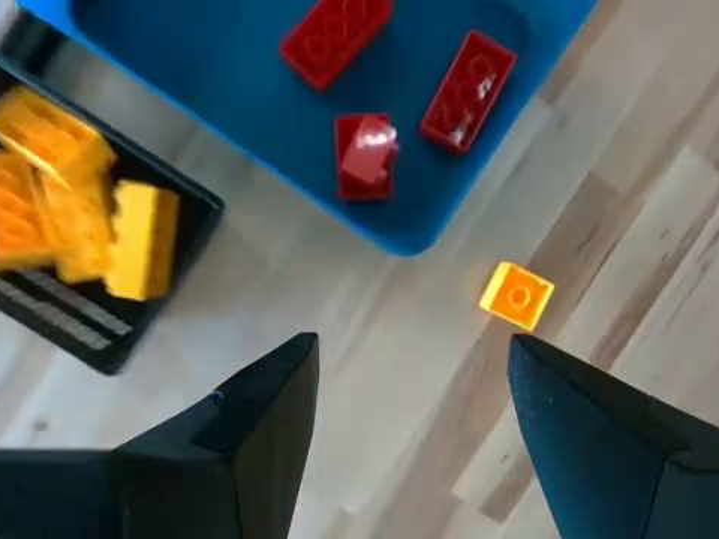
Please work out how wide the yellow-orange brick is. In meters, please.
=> 0.038
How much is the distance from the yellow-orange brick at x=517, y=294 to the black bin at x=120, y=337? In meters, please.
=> 0.241
